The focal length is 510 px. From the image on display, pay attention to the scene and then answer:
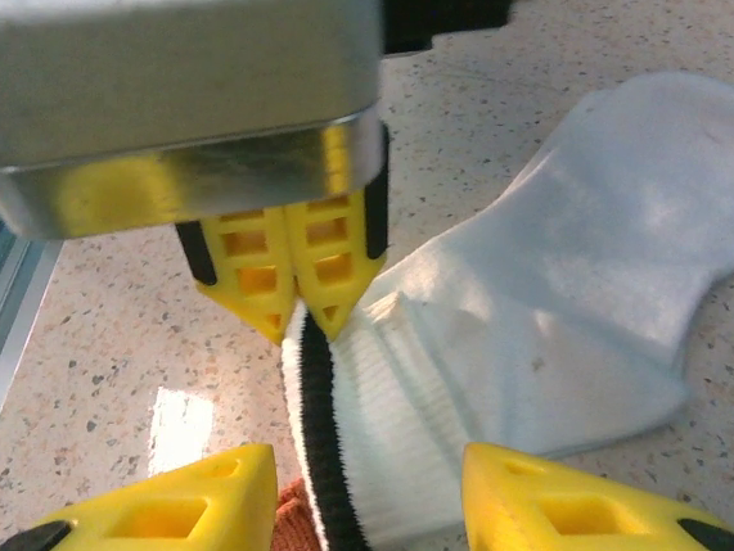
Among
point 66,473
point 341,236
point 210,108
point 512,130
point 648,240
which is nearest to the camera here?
point 210,108

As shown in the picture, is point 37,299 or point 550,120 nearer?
point 37,299

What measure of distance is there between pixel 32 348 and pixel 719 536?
0.204 meters

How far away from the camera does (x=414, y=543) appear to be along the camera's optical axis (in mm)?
136

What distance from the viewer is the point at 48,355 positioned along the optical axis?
17.8 cm

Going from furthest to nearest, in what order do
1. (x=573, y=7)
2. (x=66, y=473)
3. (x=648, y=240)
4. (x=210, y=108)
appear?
(x=573, y=7) > (x=648, y=240) > (x=66, y=473) > (x=210, y=108)

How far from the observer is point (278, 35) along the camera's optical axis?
0.044 meters

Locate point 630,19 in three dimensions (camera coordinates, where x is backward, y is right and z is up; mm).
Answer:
(-276, 144, 140)

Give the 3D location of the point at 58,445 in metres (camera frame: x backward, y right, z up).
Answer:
(-0.159, -0.100, -0.055)

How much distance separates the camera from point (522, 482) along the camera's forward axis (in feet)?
0.240

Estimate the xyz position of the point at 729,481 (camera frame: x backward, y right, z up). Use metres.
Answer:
(-0.140, 0.102, -0.058)

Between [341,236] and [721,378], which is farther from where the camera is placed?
[721,378]

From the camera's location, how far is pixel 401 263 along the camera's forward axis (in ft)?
0.622

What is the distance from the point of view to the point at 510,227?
197mm

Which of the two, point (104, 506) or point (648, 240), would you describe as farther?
point (648, 240)

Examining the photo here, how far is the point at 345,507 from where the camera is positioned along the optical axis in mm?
119

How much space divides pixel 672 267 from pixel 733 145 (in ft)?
0.252

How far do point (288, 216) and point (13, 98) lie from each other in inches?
3.08

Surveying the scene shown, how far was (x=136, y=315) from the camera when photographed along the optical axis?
0.609 feet

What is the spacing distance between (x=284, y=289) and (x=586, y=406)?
9.9 cm

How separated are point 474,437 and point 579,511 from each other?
0.256ft

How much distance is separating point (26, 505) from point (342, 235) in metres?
0.127

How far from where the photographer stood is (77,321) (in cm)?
18.6
